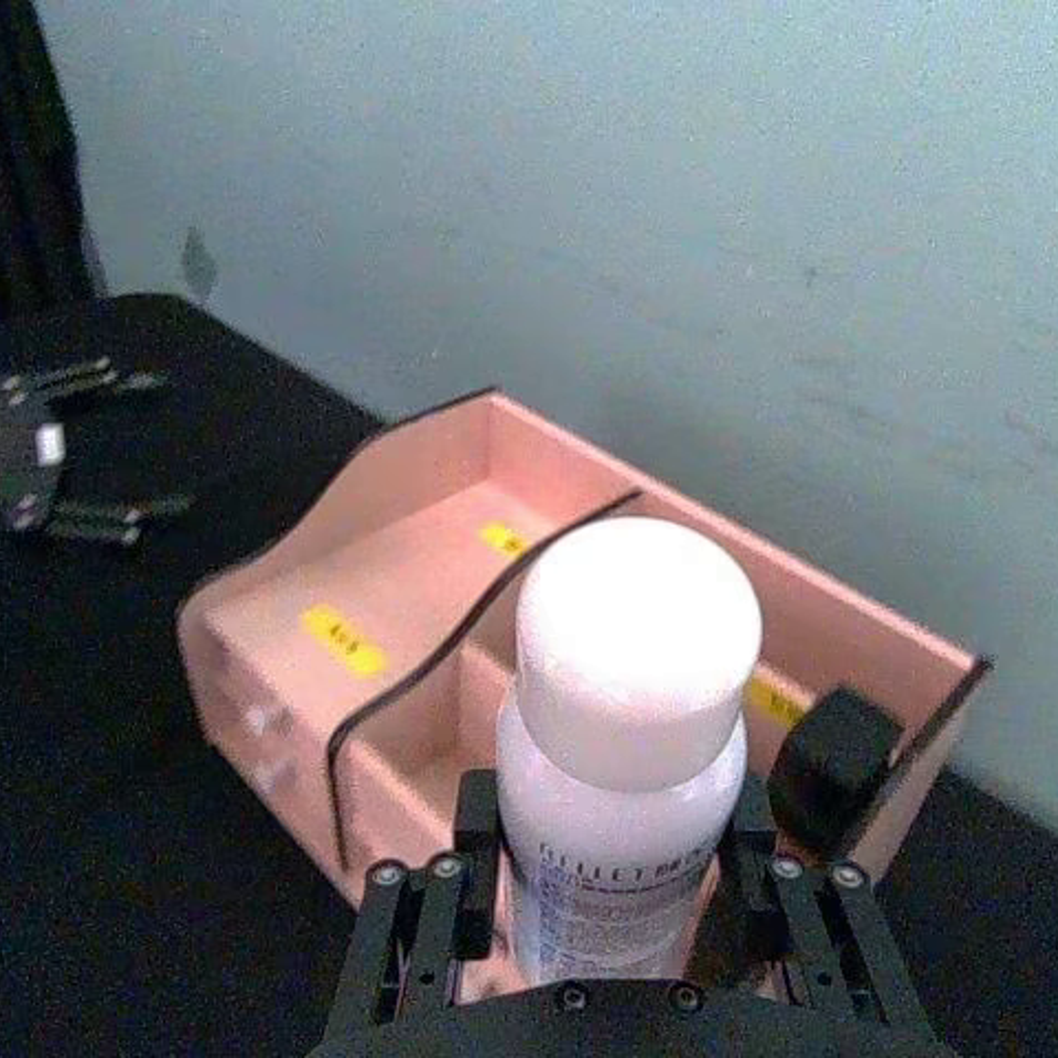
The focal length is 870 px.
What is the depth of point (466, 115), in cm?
51.4
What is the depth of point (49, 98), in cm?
86.7
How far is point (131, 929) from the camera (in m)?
0.35
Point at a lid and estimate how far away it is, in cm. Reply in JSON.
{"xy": [635, 611], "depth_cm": 11.5}
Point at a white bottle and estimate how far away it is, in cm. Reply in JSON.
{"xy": [622, 737], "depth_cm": 11.4}
